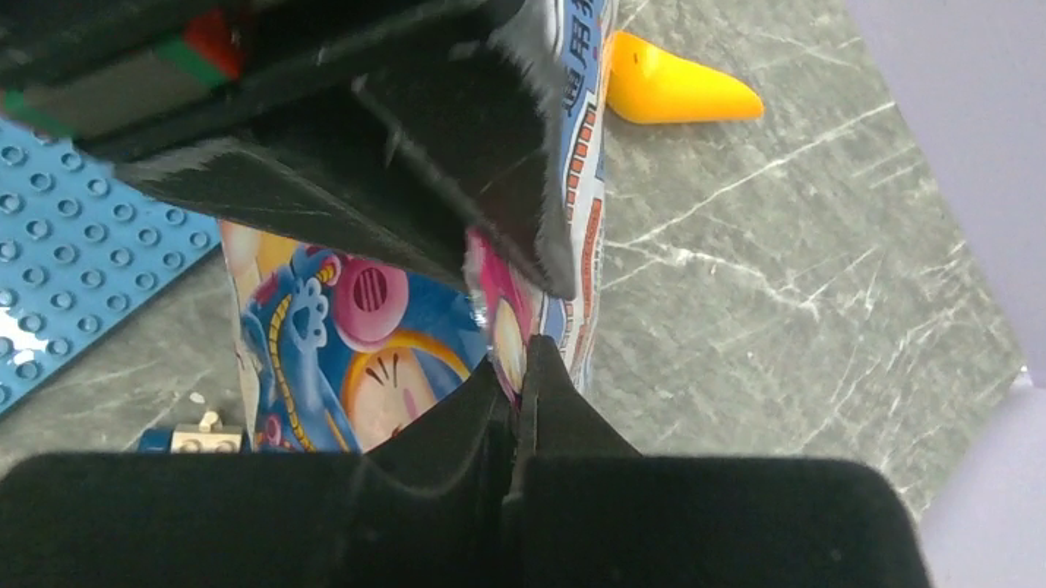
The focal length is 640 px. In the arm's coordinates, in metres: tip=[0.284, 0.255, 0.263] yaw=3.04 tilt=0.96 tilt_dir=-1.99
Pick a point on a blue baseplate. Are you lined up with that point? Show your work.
Blue baseplate: at (53, 249)
Spot straight below the gripper: (372, 307)
Error right in the image ≈ -0.153 m
Error up in the image ≈ 0.032 m
Image right, in the arm's axes = (cos(yaw), sin(yaw)) = (cos(3.04), sin(3.04)) = (-0.995, 0.101)
Image up, in the arm's axes = (-sin(yaw), cos(yaw)) = (-0.101, -0.995)
Move = error right · image right + error up · image up = -0.153 · (-0.995, 0.101) + 0.032 · (-0.101, -0.995) = (0.149, -0.047) m
Goal = tip + move = (0.284, 0.255) + (0.149, -0.047) = (0.433, 0.208) m
Distance to move = √(0.149² + (-0.047)²) = 0.156 m
Lined up (within 0.02 m)? 0.156 ≥ 0.02, so no
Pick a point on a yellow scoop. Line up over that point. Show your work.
Yellow scoop: at (664, 89)
Spot straight below the gripper: (372, 307)
Error right in the image ≈ 0.178 m
Error up in the image ≈ 0.140 m
Image right, in the arm's axes = (cos(yaw), sin(yaw)) = (cos(3.04), sin(3.04)) = (-0.995, 0.101)
Image up, in the arm's axes = (-sin(yaw), cos(yaw)) = (-0.101, -0.995)
Move = error right · image right + error up · image up = 0.178 · (-0.995, 0.101) + 0.140 · (-0.101, -0.995) = (-0.191, -0.121) m
Goal = tip + move = (0.284, 0.255) + (-0.191, -0.121) = (0.093, 0.134) m
Distance to move = √((-0.191)² + (-0.121)²) = 0.226 m
Already lined up (within 0.02 m)? 0.226 ≥ 0.02, so no
